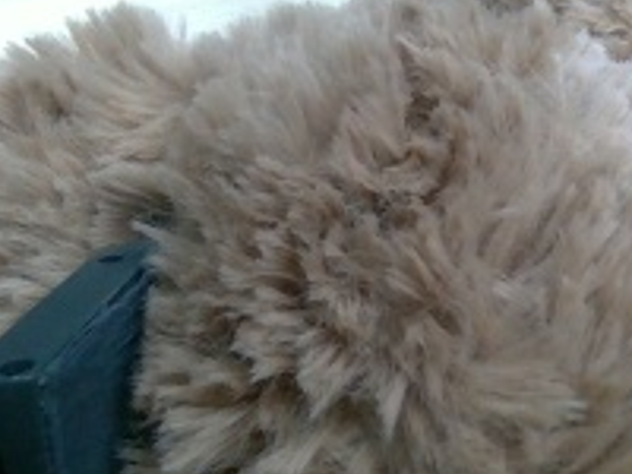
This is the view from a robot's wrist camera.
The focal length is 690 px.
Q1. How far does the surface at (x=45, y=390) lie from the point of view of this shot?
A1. 0.07 m

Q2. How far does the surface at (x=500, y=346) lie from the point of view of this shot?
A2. 0.07 m

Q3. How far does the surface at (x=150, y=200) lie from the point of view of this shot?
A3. 0.09 m

